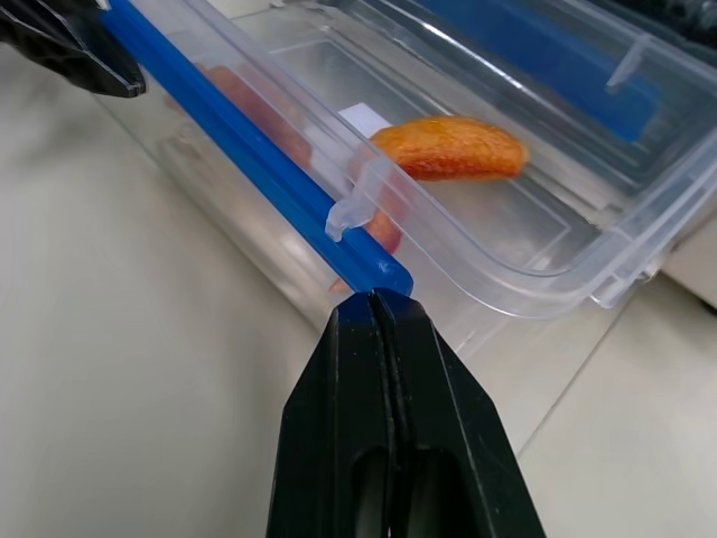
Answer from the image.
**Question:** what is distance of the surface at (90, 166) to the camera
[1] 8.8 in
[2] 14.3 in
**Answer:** 1

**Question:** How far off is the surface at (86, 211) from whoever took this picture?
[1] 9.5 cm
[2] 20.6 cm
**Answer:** 2

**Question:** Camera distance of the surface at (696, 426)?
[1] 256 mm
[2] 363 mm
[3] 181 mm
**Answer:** 3

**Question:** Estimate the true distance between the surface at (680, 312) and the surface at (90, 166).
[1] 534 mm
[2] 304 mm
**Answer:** 2

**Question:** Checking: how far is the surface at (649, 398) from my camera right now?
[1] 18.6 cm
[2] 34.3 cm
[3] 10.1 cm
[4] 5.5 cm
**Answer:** 1

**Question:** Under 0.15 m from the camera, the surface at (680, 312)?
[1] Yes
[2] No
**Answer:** 2

